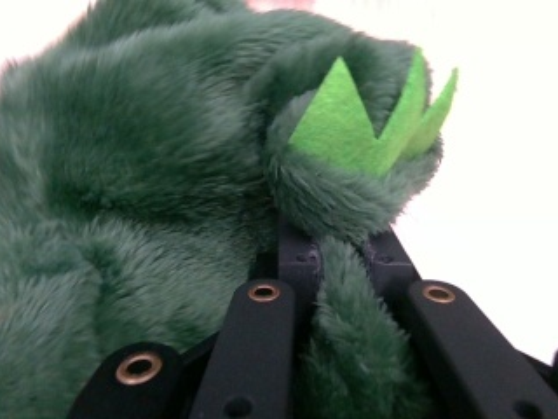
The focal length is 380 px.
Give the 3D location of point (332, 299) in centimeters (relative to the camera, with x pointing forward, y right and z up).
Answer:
(7.7, 1.1, -1.8)

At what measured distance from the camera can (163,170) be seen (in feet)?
0.318

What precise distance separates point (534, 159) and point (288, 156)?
0.117 m

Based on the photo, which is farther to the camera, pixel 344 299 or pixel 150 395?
pixel 344 299

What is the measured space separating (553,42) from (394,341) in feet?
0.591

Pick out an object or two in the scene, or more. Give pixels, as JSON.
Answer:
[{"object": "bright green felt zigzag crest", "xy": [372, 152]}]

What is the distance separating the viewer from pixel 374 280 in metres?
0.080

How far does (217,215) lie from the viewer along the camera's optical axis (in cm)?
10.4

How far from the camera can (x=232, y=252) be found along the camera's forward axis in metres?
0.106

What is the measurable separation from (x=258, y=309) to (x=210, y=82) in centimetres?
5.8

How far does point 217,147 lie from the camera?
95 mm

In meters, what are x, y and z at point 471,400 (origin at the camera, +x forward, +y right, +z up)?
(0.048, 0.025, -0.025)

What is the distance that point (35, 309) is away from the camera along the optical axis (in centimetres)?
8.8

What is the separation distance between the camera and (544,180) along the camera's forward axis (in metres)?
0.143

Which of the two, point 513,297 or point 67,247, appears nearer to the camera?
point 67,247

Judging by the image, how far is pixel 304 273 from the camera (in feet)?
0.264

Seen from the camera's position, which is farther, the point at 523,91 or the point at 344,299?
the point at 523,91

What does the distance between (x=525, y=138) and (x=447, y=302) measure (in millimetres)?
117
